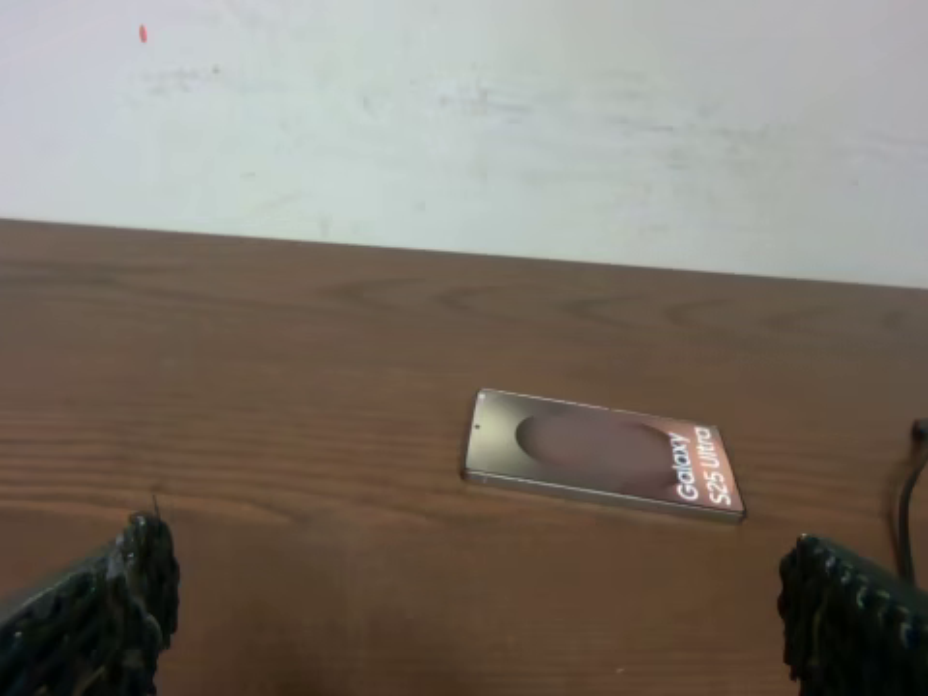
<question>Give the depth of the phone at (557, 447) relative to the camera. I need it in centimetres. Round it. Write numbers in words.</question>
<answer>thirty-seven centimetres</answer>
<question>real length of the phone at (557, 447)? I need it in centimetres. Round it. Write numbers in words.</question>
<answer>sixteen centimetres</answer>
